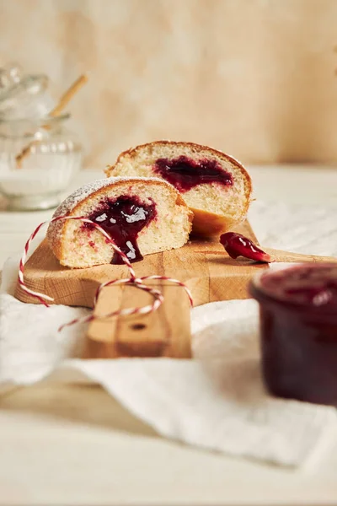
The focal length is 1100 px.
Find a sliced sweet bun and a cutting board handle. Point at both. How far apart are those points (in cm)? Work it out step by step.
Sliced sweet bun: pixel (195, 180), depth ≈ 79.7 cm
Cutting board handle: pixel (141, 326), depth ≈ 59.8 cm
Difference across the image ≈ 9.9 cm
Depth difference = 79.7 - 59.8 = 19.9 cm
Straight-line distance = sqrt(difference across the image^2 + depth difference^2) = sqrt(9.9^2 + 19.9^2) = 22.2 cm
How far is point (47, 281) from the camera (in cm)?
69.0
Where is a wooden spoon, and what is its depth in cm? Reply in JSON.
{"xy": [53, 114], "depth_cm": 101.4}
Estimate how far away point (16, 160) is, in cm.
98.6
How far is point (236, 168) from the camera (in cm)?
79.3
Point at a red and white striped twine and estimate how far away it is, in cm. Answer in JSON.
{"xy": [107, 283], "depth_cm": 66.1}
